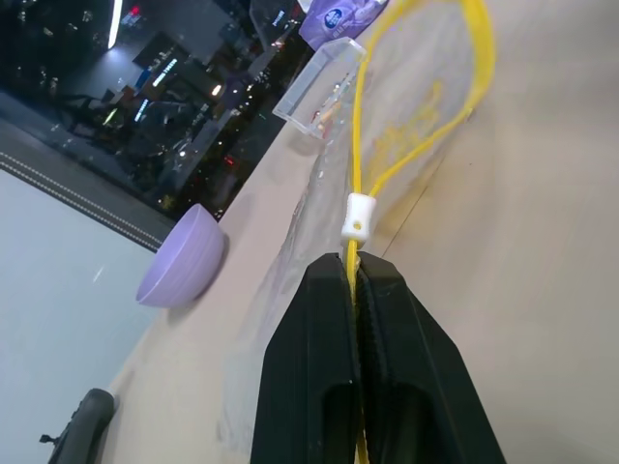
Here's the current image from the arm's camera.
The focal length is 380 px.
The point at (192, 267) is how far from the camera? Use cm.
Maybe 38.2 cm.

Is the point at (377, 347) located more distant from the camera compared to the point at (181, 293)?
no

Please report how much more distance separates the camera from the point at (528, 239) than from the point at (355, 301). Use cm.
About 5.8 cm further away.

Find which of the point at (201, 316) and the point at (289, 338) lies farther from the camera.
The point at (201, 316) is farther.

Distance of the point at (181, 293) relative to the point at (355, 301)? Use cm.
roughly 34.1 cm

